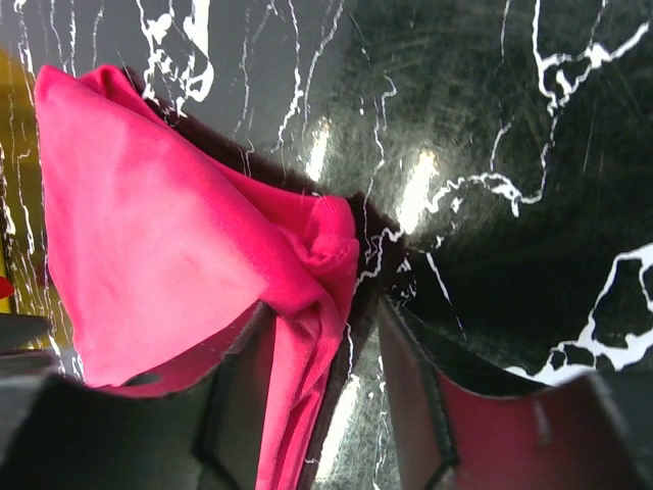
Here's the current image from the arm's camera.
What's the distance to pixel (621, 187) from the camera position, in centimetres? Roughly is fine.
10 cm
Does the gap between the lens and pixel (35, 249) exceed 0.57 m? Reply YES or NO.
NO
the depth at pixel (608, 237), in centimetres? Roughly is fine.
10 cm
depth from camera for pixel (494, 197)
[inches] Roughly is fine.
5 in
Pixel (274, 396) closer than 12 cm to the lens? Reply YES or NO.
NO
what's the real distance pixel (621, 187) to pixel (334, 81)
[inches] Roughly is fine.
4 in
